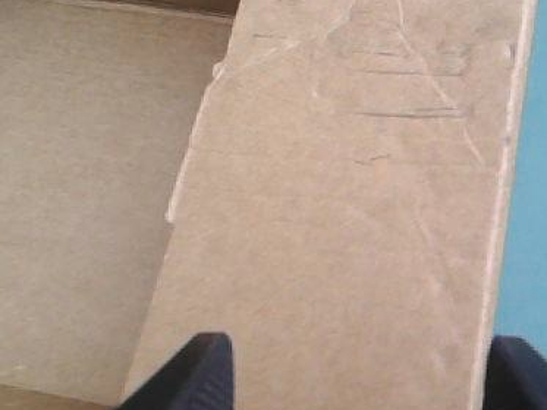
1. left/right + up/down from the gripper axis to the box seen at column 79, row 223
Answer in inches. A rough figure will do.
To center the box seen at column 79, row 223 on the tool axis, the gripper moves 5 in to the left and 2 in down.
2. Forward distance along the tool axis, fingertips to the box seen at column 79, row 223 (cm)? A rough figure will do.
The forward offset of the box seen at column 79, row 223 from the gripper's fingertips along the approach axis is 18 cm.
